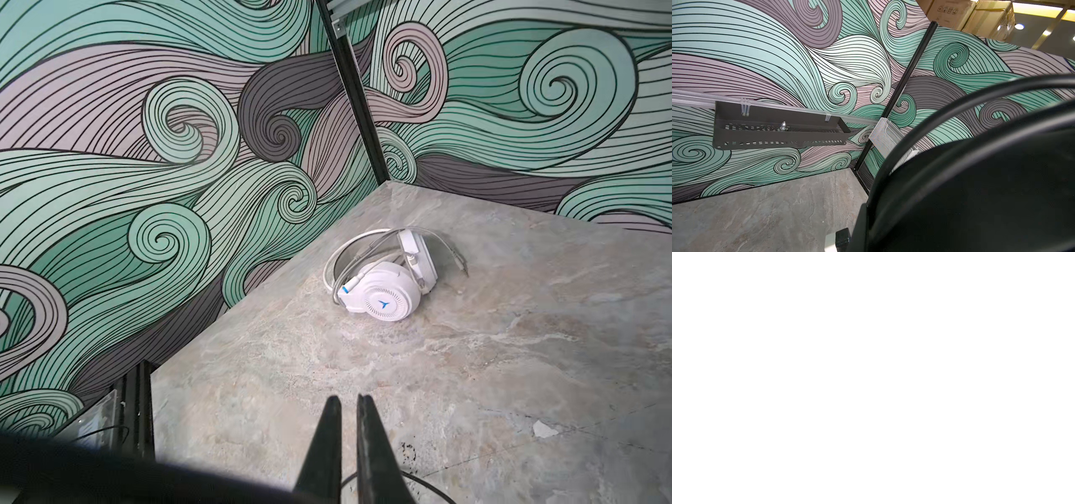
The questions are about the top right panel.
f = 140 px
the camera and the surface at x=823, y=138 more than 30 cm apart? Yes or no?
yes
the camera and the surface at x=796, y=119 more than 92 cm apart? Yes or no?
no
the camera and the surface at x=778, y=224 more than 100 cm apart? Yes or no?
no
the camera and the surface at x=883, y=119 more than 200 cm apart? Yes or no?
no
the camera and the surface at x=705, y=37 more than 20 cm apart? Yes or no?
yes
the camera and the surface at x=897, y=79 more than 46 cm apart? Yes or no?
yes
